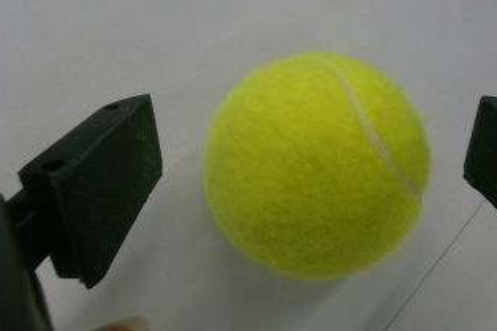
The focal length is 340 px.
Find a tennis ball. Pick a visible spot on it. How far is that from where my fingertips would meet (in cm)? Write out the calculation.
Where the fingertips would meet: pixel (306, 126), depth ≈ 10.8 cm
Tennis ball: pixel (317, 163), depth ≈ 7.4 cm
Ahead = object depth - fingertip depth = 7.4 - 10.8 = -3.4 cm
Right of the fingertips ≈ 0.1 cm
Down from the fingertips ≈ 1.0 cm
Distance = sqrt(ahead^2 + right^2 + down^2) = sqrt((-3.4)^2 + 0.1^2 + 1.0^2) = 3.5 cm
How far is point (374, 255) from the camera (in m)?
0.086
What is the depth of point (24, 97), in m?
0.122
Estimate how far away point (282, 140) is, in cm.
7.6
